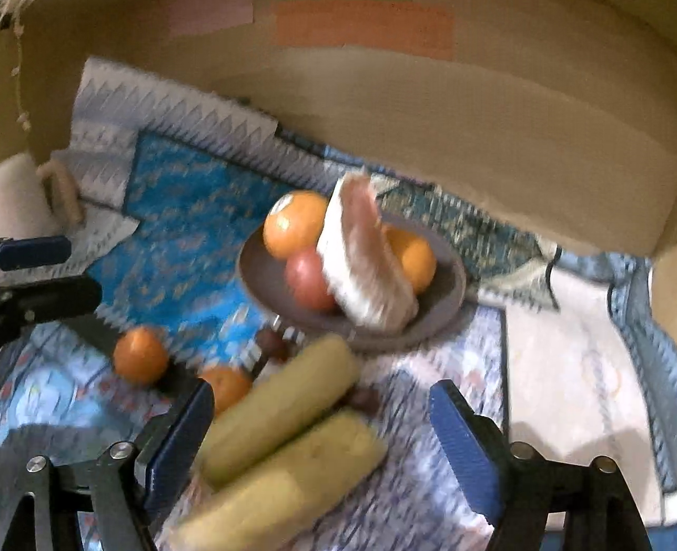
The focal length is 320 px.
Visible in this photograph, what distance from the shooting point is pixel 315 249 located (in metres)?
0.221

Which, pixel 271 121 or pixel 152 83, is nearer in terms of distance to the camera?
pixel 152 83

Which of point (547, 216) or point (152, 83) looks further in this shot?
point (547, 216)

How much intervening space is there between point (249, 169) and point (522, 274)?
32.2 centimetres

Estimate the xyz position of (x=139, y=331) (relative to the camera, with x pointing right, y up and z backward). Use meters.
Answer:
(-0.124, -0.033, -0.173)

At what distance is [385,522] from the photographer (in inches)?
4.92

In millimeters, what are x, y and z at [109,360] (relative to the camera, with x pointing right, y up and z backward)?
(-160, -56, -181)

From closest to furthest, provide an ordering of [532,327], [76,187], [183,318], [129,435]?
1. [129,435]
2. [183,318]
3. [532,327]
4. [76,187]

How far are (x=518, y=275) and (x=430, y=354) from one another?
18.3cm

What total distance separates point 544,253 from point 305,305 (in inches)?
10.45

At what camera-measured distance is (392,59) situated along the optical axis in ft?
0.956

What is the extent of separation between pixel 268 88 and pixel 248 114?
8.8cm

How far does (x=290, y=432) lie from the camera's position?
14.1cm

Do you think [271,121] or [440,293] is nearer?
[440,293]

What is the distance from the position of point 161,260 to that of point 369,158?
0.841ft

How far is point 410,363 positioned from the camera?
211 mm

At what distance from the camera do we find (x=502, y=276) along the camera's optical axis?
0.320m

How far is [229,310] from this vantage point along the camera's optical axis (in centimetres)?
24.1

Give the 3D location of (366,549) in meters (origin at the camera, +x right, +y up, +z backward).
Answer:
(0.015, -0.128, -0.113)

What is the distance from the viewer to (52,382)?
5.93 inches

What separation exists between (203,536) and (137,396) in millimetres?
113

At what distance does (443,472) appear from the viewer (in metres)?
0.148

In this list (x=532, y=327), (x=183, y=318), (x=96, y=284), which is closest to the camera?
(x=96, y=284)
